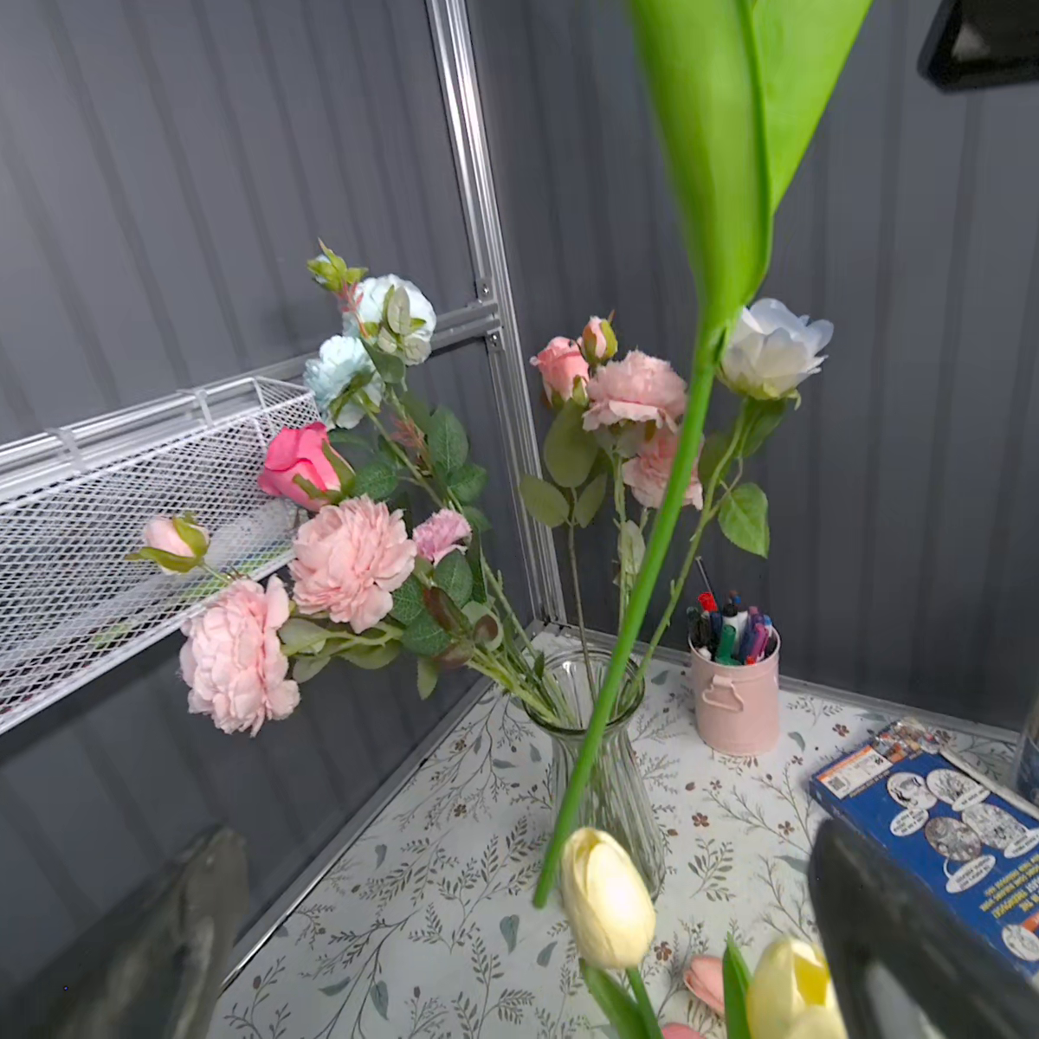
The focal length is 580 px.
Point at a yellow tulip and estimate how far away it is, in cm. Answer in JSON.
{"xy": [603, 893], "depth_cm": 20.9}
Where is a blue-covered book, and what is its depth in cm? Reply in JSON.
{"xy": [1035, 889], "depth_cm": 44.7}
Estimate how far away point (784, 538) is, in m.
0.71
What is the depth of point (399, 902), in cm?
56.1
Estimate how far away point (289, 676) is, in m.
0.37
